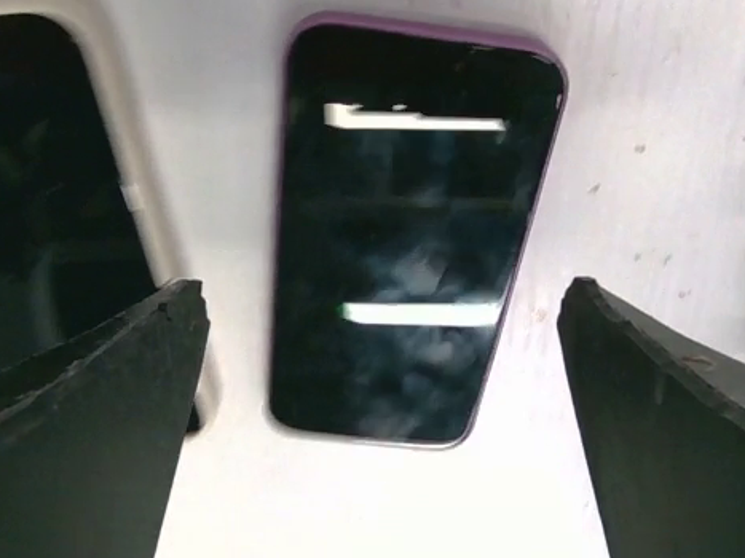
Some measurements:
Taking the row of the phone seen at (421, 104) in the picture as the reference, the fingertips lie below it.
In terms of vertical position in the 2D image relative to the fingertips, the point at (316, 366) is further down.
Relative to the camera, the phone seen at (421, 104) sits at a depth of 18 cm.
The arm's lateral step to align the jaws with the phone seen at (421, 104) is 1 cm right.
